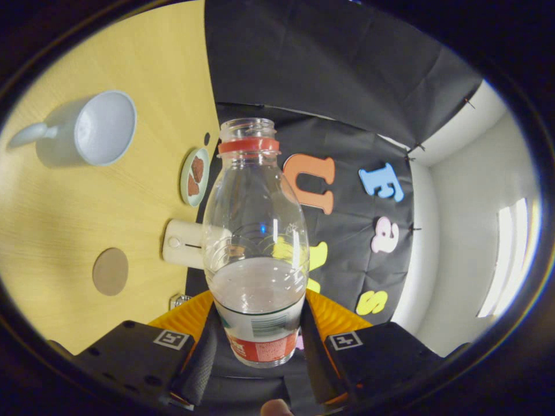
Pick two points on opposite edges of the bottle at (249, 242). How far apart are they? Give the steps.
Physical size ≈ 5.9 cm
Edge pixels: (201, 248), (307, 237)
Apparent size = √((307 - 201)² + (248 - 237)²) = 107 px
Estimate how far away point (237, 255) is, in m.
0.093
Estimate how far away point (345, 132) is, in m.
1.053
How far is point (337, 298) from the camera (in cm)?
89.1
